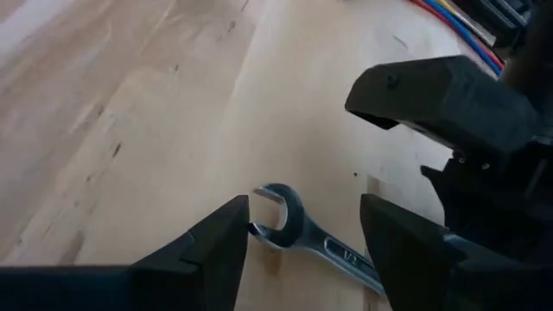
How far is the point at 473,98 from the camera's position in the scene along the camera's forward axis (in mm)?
86

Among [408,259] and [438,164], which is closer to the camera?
[408,259]

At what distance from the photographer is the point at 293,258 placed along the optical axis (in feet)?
0.374

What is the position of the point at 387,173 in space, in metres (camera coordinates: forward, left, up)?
(0.160, -0.063, -0.009)

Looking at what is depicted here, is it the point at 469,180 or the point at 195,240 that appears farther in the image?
the point at 469,180

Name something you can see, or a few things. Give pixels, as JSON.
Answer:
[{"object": "open-end wrench", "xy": [301, 232]}]

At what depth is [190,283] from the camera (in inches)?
2.02

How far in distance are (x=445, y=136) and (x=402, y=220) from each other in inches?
1.34

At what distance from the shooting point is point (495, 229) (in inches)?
4.36

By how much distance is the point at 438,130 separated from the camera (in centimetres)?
8.9

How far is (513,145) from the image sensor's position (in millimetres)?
94

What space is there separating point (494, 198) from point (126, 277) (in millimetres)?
131

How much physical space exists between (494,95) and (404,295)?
6.8 centimetres

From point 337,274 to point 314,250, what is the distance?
18mm

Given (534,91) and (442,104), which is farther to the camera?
(534,91)

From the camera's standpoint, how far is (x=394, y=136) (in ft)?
0.572

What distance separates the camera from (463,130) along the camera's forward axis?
8.8 cm

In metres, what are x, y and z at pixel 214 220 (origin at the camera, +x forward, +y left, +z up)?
(0.080, 0.018, -0.018)
